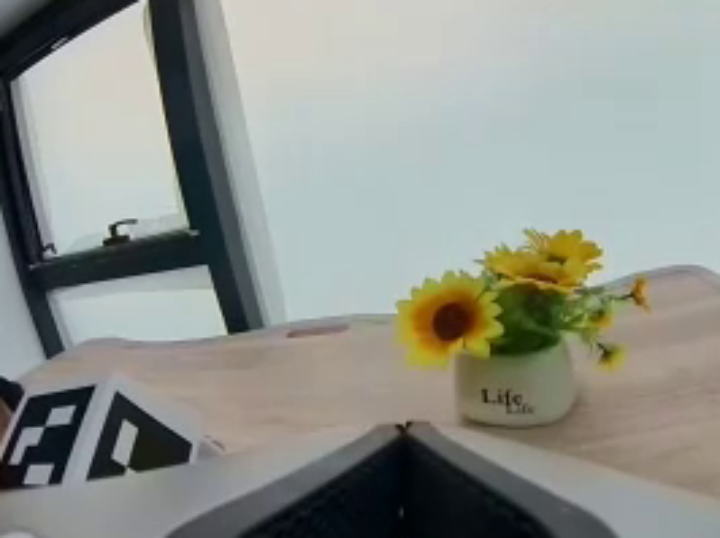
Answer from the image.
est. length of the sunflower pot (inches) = 5
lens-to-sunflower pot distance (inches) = 14
